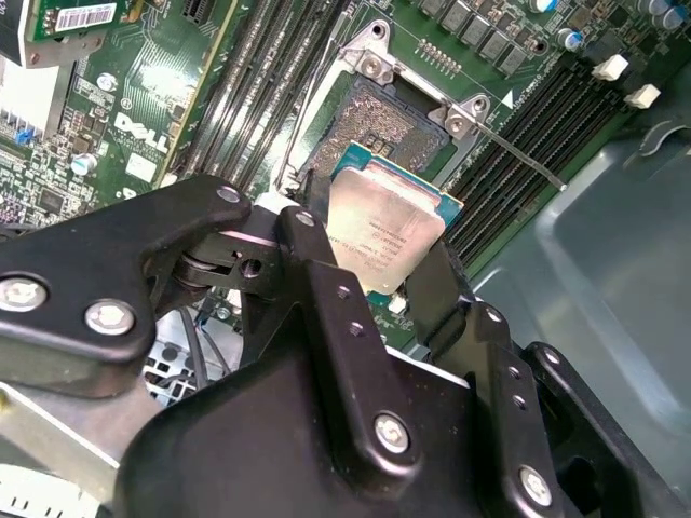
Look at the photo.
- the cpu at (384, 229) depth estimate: 15 cm.
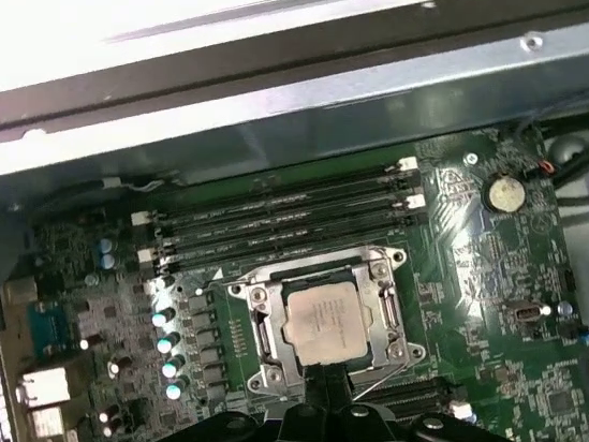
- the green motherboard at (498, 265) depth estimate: 24 cm.
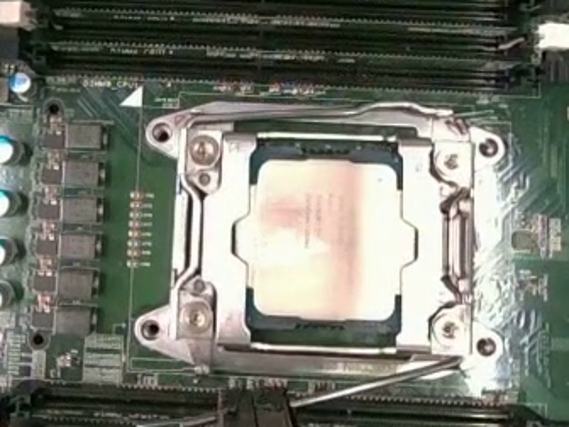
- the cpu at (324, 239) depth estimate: 19 cm.
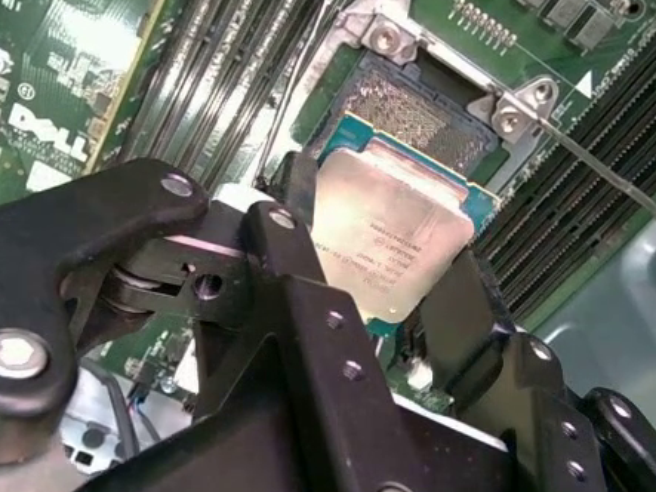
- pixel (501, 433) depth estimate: 10 cm.
